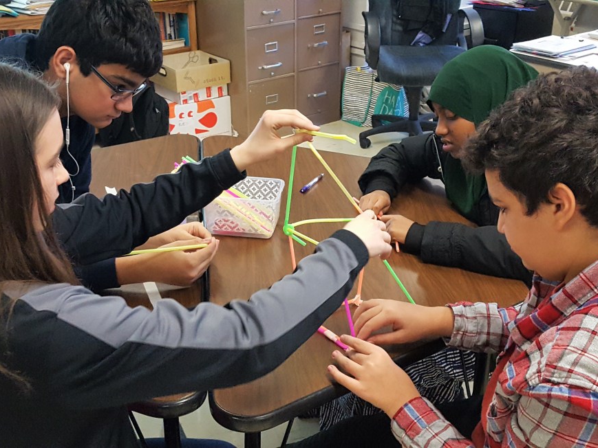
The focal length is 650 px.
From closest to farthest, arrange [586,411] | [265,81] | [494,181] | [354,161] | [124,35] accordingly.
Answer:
[586,411], [494,181], [124,35], [354,161], [265,81]

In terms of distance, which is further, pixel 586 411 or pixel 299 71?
pixel 299 71

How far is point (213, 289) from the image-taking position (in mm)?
1288

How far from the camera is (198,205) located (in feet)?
4.51

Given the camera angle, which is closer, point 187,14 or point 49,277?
point 49,277

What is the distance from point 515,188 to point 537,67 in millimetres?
2164

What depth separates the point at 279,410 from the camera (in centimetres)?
98

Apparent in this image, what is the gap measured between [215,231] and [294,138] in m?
0.29

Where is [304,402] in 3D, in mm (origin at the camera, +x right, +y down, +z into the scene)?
(8, 277, 1006)

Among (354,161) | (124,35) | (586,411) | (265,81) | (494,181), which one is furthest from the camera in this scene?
(265,81)

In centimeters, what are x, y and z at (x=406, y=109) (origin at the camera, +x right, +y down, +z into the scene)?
(73, -78, 446)

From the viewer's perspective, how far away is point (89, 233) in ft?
4.36

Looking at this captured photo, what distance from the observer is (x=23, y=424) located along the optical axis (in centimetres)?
87

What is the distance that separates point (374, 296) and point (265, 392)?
347mm

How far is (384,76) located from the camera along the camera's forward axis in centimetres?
368

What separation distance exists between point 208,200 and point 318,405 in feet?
1.75

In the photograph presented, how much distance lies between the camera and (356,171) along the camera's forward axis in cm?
185

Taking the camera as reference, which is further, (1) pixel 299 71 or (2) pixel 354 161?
(1) pixel 299 71

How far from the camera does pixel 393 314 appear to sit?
1155 millimetres

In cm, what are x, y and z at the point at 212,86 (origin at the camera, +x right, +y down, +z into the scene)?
(-54, -87, 411)

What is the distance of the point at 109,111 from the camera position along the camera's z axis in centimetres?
164

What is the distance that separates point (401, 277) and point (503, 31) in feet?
12.2

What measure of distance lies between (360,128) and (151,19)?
3.10 meters
